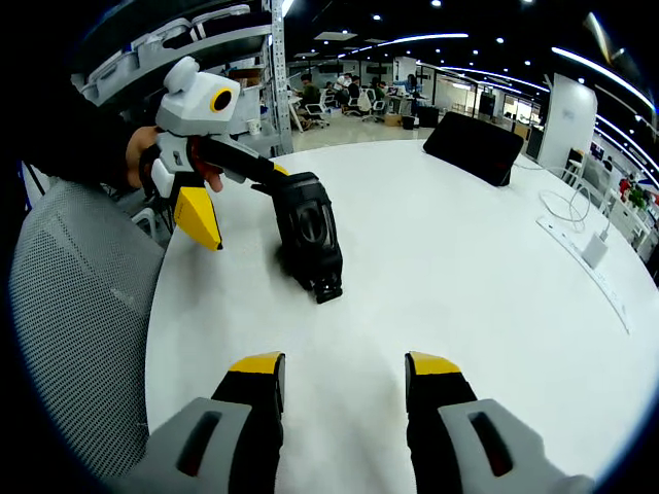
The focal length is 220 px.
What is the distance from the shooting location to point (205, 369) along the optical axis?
0.133 m

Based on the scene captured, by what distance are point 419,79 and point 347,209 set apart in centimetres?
615.3

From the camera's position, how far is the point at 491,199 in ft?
1.023

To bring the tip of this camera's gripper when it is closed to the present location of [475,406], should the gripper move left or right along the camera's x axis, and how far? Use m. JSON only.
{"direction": "right", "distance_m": 0.040}

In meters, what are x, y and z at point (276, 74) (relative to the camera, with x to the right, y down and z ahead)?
(-0.252, -0.735, 0.650)

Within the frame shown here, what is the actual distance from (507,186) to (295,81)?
574.6 cm

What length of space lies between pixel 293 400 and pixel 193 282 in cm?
16.6

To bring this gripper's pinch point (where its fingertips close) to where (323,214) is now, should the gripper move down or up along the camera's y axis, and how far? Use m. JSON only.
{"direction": "up", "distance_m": 0.091}

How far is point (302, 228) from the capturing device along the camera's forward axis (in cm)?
16.0

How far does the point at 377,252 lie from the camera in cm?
22.4

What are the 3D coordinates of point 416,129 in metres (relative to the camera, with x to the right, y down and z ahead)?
(1.618, -2.554, 3.775)

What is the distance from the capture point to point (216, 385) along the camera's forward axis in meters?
0.125

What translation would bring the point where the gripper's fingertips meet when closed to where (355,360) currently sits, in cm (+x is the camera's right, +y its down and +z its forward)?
(0.9, 1.5, 1.8)

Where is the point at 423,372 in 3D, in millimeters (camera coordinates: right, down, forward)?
(37, 52, 80)

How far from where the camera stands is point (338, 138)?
3.121 metres

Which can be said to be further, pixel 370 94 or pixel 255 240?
pixel 370 94

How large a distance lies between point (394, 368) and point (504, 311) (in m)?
0.123

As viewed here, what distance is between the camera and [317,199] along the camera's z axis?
0.160 metres

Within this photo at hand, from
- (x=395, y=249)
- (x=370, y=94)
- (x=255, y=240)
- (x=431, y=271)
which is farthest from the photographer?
(x=370, y=94)

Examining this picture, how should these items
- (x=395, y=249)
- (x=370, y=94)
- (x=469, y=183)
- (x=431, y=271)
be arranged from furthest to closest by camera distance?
(x=370, y=94) > (x=469, y=183) > (x=395, y=249) > (x=431, y=271)

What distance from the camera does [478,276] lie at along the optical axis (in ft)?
0.631

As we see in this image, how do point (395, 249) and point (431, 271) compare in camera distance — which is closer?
point (431, 271)

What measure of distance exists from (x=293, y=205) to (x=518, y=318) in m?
0.228

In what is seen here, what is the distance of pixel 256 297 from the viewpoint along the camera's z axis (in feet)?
0.613

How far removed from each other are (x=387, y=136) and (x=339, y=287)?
3.698m

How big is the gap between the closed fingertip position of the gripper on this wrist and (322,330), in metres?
0.040
